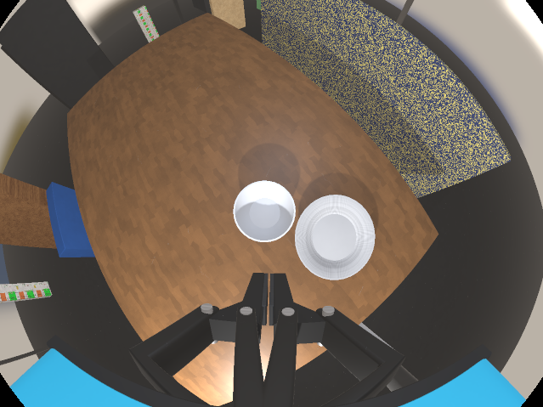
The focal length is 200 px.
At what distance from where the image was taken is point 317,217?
379 millimetres

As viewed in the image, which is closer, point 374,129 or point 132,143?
point 132,143

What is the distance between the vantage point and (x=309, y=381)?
1.050 meters

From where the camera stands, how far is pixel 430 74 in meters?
0.353

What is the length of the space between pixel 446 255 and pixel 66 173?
12.455ft

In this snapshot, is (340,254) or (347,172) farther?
(347,172)

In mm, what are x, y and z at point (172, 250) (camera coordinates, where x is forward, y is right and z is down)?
(373, -205, 97)

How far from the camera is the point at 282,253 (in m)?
0.374

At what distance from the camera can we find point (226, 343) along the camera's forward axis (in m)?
0.337

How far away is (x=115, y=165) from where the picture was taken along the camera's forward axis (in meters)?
0.409

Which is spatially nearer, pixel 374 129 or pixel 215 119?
pixel 215 119

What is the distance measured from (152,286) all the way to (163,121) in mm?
394

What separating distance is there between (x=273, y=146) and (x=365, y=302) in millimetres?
387

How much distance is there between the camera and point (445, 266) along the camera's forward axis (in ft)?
3.927

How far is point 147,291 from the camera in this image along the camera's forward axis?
35.4cm

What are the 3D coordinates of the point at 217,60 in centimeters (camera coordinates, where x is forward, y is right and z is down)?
(46.9, -15.8, -41.7)

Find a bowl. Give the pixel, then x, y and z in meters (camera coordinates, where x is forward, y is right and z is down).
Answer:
(264,211), at (0.384, -0.013, 0.015)

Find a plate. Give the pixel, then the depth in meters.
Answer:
(335, 237), 0.375 meters

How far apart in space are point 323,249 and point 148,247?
14.45 inches
